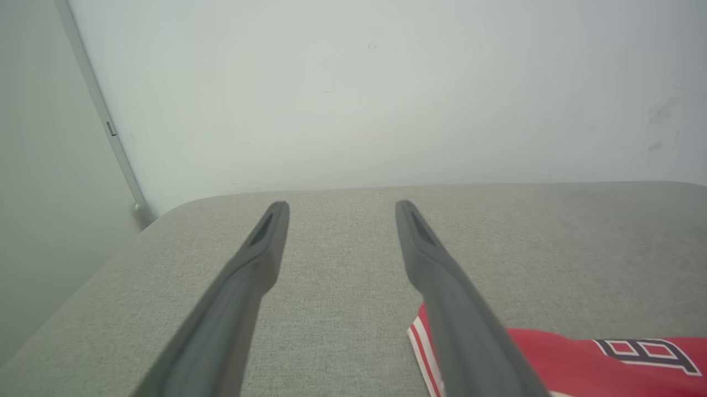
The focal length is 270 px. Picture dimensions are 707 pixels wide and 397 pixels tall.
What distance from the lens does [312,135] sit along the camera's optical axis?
67.4cm

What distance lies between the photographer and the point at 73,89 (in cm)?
56.3

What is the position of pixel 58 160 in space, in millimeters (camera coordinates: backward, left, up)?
(-534, 620, 60)

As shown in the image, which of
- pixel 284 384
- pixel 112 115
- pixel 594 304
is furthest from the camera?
pixel 112 115

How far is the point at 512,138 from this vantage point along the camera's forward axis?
667mm

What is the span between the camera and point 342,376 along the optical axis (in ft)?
0.687

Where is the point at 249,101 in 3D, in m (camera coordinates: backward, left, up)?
(-0.643, 0.248, 0.211)

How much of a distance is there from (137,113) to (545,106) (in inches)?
39.41

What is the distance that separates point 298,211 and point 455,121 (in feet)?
1.459

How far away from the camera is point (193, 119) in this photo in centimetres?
66.4

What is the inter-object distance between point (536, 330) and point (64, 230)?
0.840 meters

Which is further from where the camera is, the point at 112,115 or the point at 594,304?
the point at 112,115

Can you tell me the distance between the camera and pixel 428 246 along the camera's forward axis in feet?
0.266

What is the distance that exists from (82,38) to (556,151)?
1.173 m

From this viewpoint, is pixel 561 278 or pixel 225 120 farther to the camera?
pixel 225 120

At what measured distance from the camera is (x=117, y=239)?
2.222 feet

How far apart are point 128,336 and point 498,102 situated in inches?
29.91

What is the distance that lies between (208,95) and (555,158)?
0.883 meters

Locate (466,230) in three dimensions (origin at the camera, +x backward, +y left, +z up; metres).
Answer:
(-0.367, -0.154, -0.056)

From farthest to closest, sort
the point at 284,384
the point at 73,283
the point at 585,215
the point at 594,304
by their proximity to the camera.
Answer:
the point at 73,283
the point at 585,215
the point at 594,304
the point at 284,384

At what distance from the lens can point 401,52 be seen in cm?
59.0

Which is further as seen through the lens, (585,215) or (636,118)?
(636,118)

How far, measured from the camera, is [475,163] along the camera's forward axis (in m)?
0.696
